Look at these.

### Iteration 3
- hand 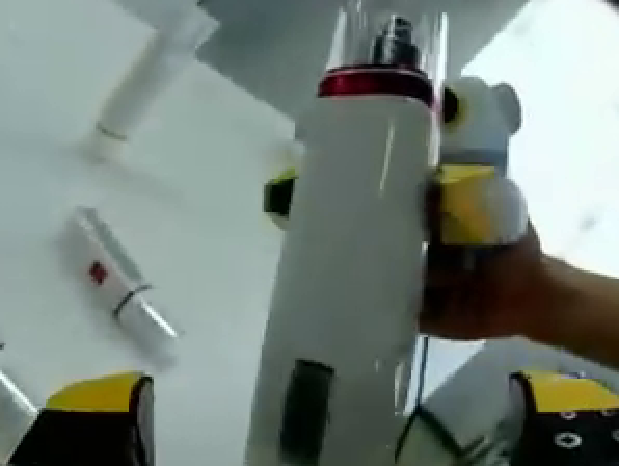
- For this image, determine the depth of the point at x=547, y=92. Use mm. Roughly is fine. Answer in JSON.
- {"estimate_mm": 2189}
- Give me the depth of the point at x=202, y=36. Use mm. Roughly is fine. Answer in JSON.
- {"estimate_mm": 388}

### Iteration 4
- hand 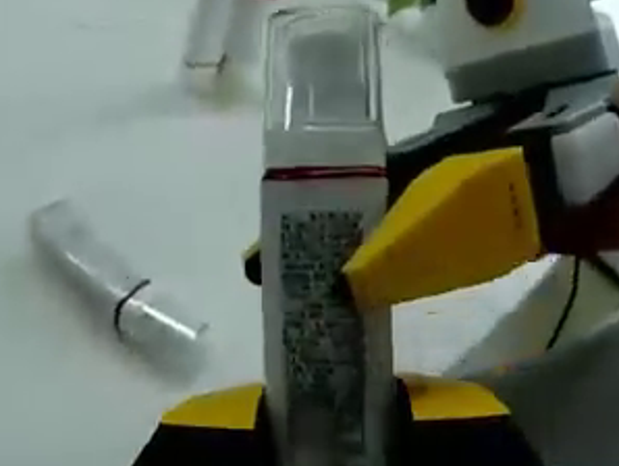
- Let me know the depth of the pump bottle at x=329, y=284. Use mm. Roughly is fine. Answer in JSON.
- {"estimate_mm": 92}
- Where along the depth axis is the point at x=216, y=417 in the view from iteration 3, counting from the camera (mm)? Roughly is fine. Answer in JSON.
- {"estimate_mm": 286}
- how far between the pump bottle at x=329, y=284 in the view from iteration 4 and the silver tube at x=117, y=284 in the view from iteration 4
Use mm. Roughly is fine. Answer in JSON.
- {"estimate_mm": 156}

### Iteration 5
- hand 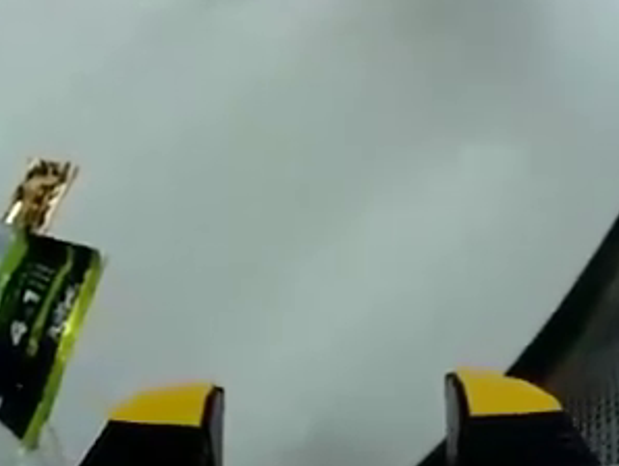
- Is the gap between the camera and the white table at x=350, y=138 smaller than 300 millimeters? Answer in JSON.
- {"estimate": true}
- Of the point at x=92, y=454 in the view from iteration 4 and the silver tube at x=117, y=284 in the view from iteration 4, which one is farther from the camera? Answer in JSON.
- {"estimate": "silver tube at x=117, y=284 in the view from iteration 4"}
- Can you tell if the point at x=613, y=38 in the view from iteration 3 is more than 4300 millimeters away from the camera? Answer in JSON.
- {"estimate": false}
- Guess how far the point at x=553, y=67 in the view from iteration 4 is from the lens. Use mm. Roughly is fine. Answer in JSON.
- {"estimate_mm": 142}
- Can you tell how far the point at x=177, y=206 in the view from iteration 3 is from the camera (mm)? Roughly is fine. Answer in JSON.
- {"estimate_mm": 480}
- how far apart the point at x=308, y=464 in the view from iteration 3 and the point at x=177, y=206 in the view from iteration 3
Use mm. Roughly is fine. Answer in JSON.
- {"estimate_mm": 414}
